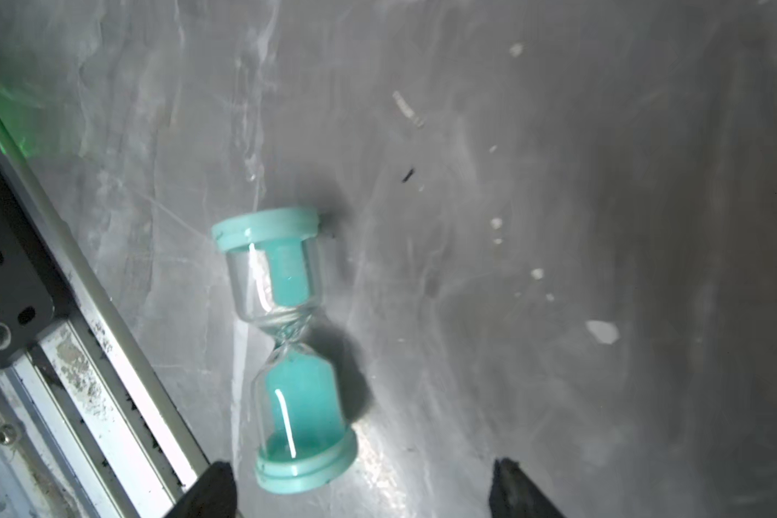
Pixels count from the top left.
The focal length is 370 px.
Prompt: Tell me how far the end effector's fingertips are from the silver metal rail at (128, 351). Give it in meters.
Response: 0.151

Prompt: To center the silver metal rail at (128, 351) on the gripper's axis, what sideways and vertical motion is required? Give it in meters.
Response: left by 0.117, down by 0.031

